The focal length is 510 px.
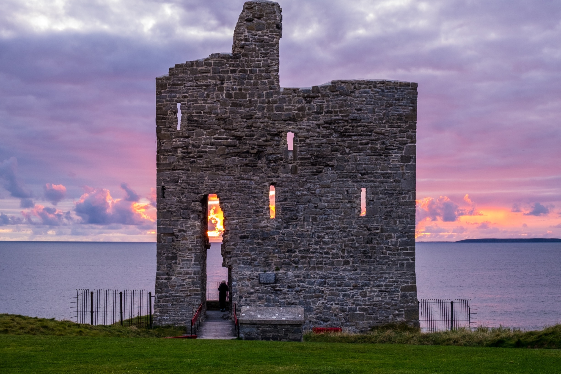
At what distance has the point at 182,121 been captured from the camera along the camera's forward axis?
17906 mm

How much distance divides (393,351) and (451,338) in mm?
3906

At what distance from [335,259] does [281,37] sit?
26.4 feet

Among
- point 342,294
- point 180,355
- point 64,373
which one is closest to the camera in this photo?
point 64,373

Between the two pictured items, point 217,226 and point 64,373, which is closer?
point 64,373

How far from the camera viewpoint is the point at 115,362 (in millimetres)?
10008

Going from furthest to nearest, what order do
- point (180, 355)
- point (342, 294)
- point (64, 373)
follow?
1. point (342, 294)
2. point (180, 355)
3. point (64, 373)

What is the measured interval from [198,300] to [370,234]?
20.9 feet

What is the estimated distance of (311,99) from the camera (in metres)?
18.0

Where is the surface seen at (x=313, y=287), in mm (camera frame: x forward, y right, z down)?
(17656, 1121, 3434)

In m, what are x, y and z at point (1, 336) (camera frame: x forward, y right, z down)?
(13.02, -7.06, 3.77)

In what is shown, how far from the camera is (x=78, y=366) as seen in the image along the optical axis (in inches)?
375

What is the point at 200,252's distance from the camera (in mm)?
17578

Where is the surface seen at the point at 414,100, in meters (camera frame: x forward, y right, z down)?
(18.27, 4.76, -3.08)

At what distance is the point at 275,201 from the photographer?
17.9 m

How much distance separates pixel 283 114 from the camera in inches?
706

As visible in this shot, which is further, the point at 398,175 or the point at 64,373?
the point at 398,175

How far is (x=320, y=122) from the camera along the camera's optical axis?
1795 cm

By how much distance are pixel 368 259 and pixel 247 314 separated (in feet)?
19.5

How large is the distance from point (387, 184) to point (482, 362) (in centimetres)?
809

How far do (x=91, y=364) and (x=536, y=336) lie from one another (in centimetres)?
1223

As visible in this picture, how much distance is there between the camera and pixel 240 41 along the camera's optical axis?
59.0 feet
